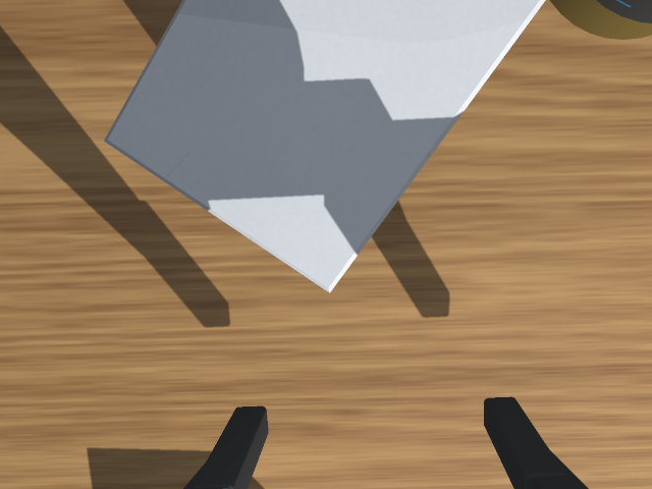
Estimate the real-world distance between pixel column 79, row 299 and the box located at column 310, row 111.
Close to 11.7 centimeters.
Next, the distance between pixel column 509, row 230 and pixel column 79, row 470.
About 17.2 centimeters.
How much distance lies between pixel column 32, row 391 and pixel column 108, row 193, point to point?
Estimated: 7.6 centimeters.
